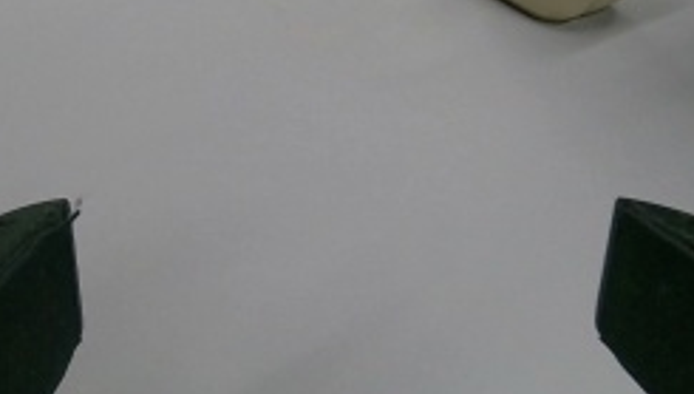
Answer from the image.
What's the z-distance of pixel (179, 219) from the camera? (Unit: centimeters) 22.4
How far is pixel (355, 26) from where the picture was taken? (Unit: centimeters) 34.8
Find which of pixel (293, 321) and pixel (211, 100) lies farther from the camera. pixel (211, 100)
is pixel (12, 168) more distant from the lens than pixel (26, 284)
Answer yes or no. yes
how far away is pixel (179, 211) from the camera in this shot
(Unit: centimeters) 22.7
Now find how far pixel (355, 26) is from pixel (12, 168). (Unit: centimeters) 20.0
